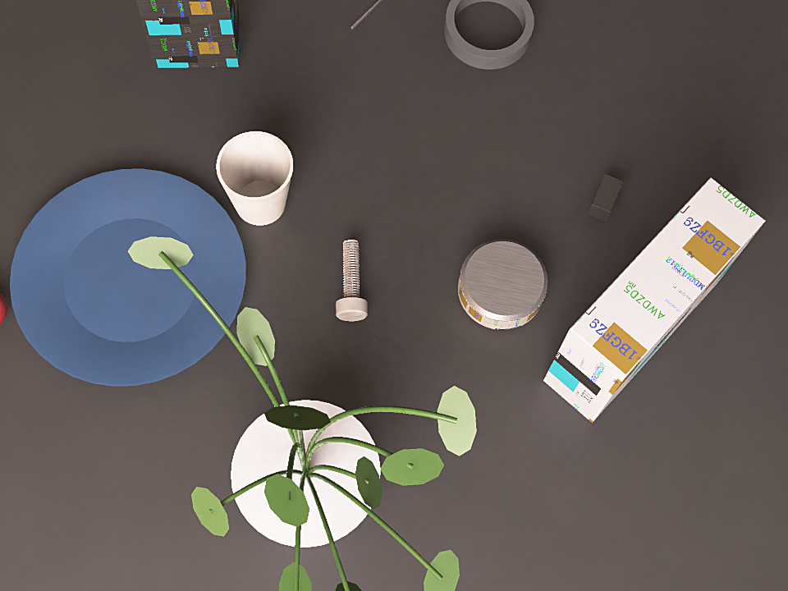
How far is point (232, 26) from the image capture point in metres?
1.25

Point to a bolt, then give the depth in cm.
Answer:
(350, 297), 119.5 cm

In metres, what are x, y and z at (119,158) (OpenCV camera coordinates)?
(-0.280, -0.139, 1.272)

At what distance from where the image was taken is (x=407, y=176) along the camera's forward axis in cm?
127.6

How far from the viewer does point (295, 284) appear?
1230 mm

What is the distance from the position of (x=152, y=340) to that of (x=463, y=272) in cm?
30.6

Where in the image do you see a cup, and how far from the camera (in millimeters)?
(256,176), 1256 millimeters

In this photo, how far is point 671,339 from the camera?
4.015 ft

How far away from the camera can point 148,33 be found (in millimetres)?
1247

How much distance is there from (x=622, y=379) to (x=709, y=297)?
23.0 centimetres

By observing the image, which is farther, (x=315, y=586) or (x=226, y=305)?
(x=226, y=305)

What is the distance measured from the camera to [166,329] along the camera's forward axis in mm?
1205

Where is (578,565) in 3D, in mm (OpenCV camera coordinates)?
(169, 248, 1143)

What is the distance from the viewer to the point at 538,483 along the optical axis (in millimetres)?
1169

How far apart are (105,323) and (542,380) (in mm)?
426

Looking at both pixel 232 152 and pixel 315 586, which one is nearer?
pixel 315 586

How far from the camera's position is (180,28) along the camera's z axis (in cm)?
124.1

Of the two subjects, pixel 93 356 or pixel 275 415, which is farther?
pixel 93 356

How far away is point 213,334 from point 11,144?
30.1cm
